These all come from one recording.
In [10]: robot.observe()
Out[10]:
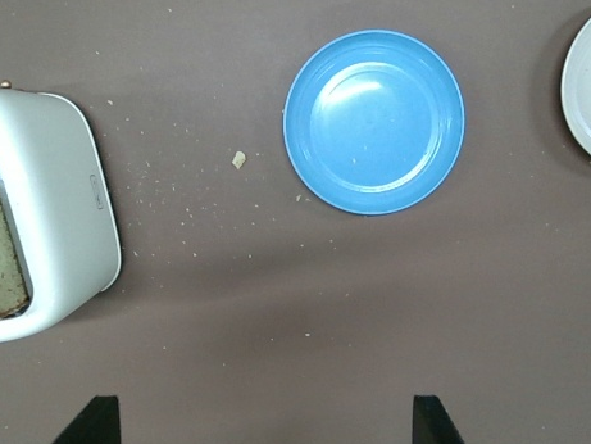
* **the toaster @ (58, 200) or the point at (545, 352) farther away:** the point at (545, 352)
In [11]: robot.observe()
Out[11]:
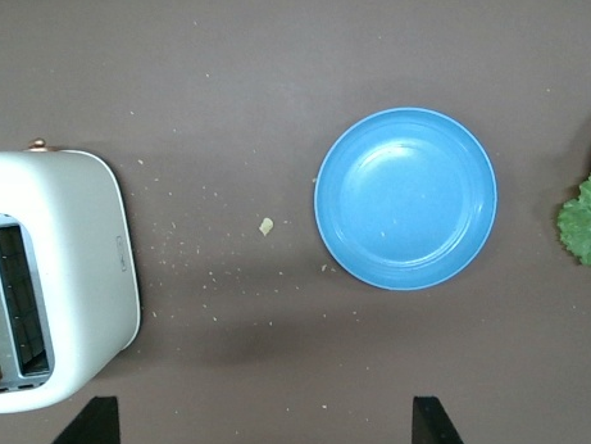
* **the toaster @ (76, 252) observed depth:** 42.6 cm
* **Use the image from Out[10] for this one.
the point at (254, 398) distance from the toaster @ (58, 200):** 33.7 cm
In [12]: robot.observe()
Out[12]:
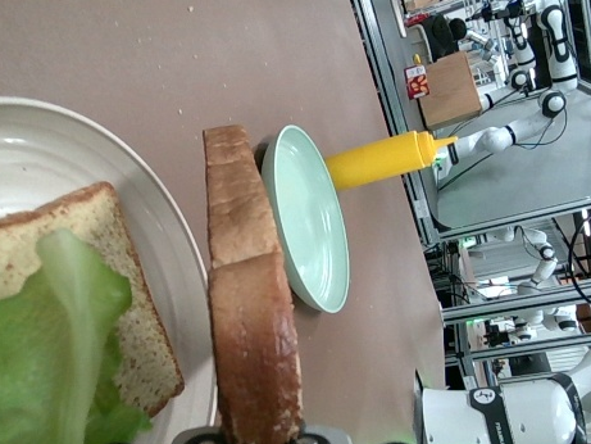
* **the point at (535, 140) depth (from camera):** 257.2 cm
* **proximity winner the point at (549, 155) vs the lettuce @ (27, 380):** the lettuce @ (27, 380)
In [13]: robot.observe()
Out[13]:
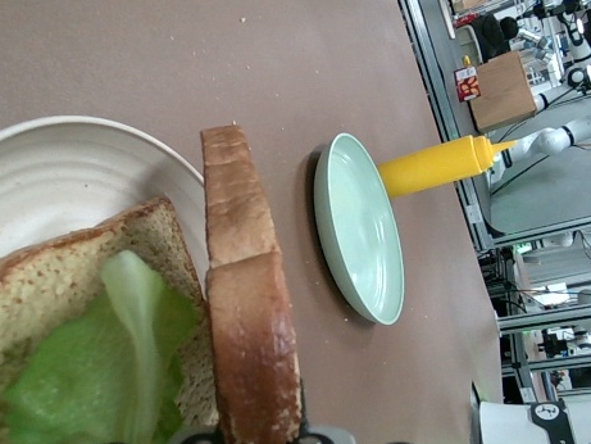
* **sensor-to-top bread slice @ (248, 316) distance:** 11.6 cm
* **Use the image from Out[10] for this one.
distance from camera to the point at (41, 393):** 61.8 cm
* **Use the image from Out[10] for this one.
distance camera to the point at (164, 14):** 54.2 cm
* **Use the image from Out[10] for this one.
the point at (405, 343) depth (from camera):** 60.9 cm
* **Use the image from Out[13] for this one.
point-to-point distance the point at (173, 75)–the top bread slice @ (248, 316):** 23.9 cm
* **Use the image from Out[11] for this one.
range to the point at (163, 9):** 53.7 cm
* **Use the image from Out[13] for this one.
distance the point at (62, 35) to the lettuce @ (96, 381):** 16.8 cm
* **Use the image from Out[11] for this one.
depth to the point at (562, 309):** 57.5 cm
